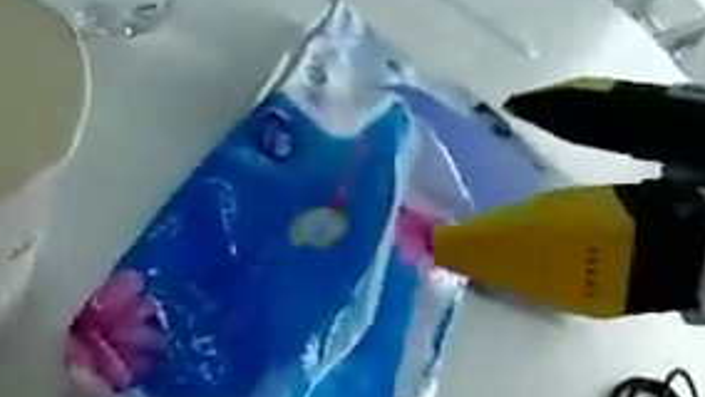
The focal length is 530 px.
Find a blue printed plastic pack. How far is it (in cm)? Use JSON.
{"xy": [269, 331], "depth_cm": 13.9}
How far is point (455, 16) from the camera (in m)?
0.376
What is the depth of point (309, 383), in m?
0.132
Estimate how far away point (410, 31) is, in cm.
32.3
